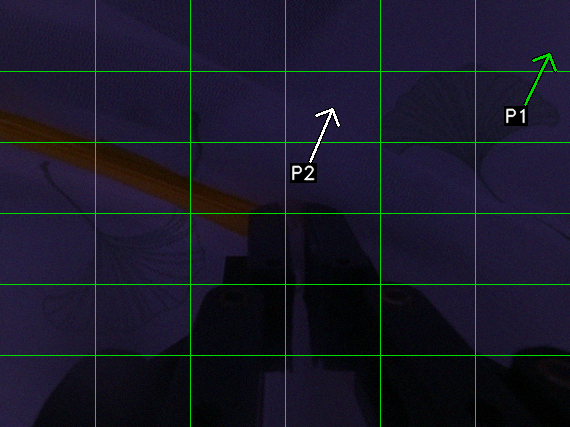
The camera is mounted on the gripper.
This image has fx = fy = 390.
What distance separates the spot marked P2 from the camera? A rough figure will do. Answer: approximately 14cm
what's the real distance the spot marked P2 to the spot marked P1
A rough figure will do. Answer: approximately 7cm
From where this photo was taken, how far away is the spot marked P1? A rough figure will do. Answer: approximately 12cm
